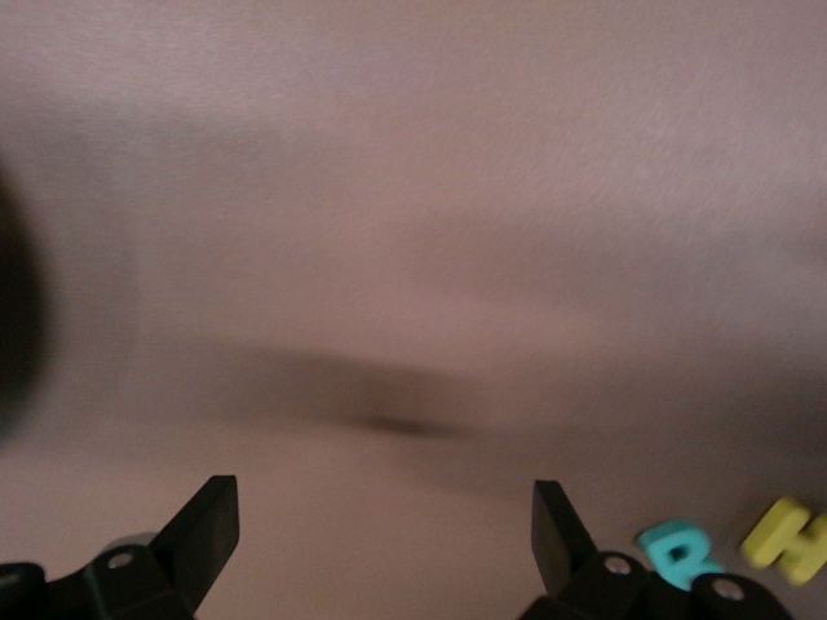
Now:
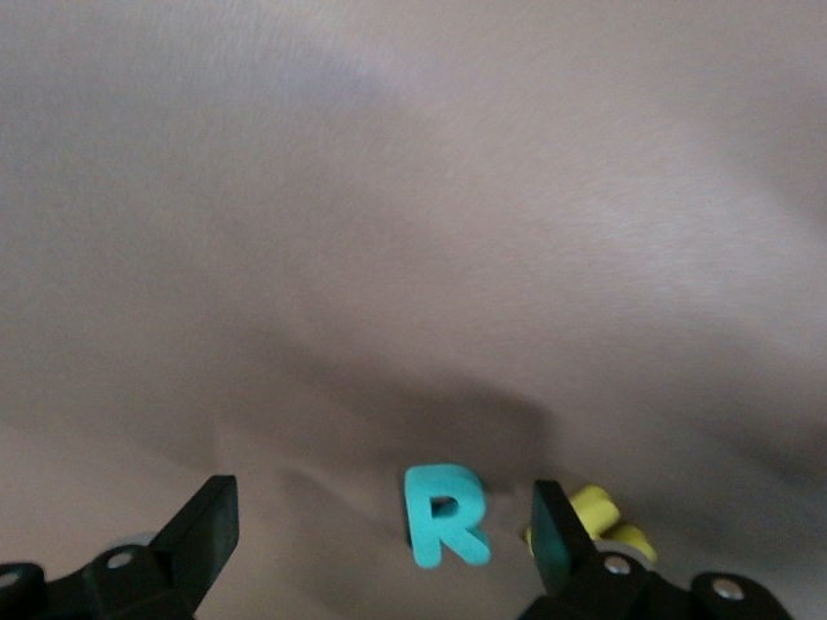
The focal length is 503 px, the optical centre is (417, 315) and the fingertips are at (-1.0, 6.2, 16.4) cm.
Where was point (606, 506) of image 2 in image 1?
[799, 513]
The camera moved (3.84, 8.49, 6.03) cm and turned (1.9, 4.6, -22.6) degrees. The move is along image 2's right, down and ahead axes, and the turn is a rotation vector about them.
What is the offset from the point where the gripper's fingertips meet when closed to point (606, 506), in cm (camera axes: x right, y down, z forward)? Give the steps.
Same point in image 1: (799, 513)
Lens distortion: small
With the camera's turn undone = (799, 513) rotated by (-1.9, -4.6, 22.6) degrees = (643, 643)
Disparity in y = 643 - 506 = 137 px
Pixels from centre = 643 - 315 = 328 px
Depth = (focal length * move down - pixels from centre * move ahead) / disparity = (503 * 8.49 - 328 * 6.03) / 137 = (4270.47 - 1977.84) / 137 = 2292.63 / 137 = 16.7 cm
Right of the camera = (x - centre x) * depth / focal length = (606 - 417) * 16.7 / 503 = 6.3 cm
Down from the camera = (y - centre y) * depth / focal length = (506 - 315) * 16.7 / 503 = 6.3 cm
Offset = (right, down, depth) - fingertips = (6.3, 6.3, 16.7) - (-1.0, 6.2, 16.4) = (7.3, 0.1, 0.3) cm
Between the fingers? no
